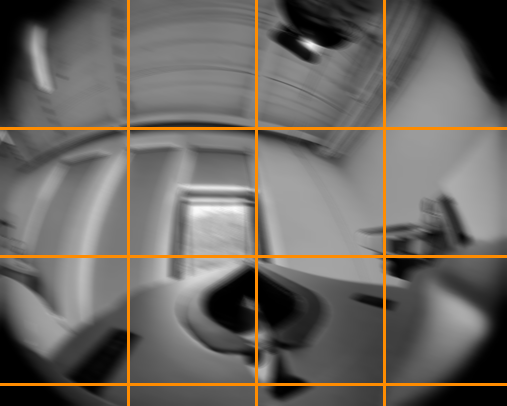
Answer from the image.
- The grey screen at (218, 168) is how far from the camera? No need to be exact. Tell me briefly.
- In camera coordinates, the grey screen at (218, 168) has a depth of 126 cm.
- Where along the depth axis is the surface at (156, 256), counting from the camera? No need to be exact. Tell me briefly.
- The surface at (156, 256) has a depth from the camera of 54 cm.
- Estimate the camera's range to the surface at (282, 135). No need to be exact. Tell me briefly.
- The camera sees the surface at (282, 135) at a depth of 164 cm.
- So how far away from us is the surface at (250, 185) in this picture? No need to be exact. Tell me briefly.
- From where the picture was taken, the surface at (250, 185) is about 125 cm away.
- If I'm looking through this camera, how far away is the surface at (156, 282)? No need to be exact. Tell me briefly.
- The surface at (156, 282) lies at roughly 47 cm from the camera.
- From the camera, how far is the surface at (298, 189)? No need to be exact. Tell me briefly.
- The surface at (298, 189) appears at a camera distance of 111 cm.
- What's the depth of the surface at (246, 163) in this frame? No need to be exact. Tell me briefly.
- The surface at (246, 163) appears at a camera distance of 142 cm.
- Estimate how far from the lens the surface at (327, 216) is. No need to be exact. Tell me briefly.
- The surface at (327, 216) lies at roughly 102 cm from the camera.
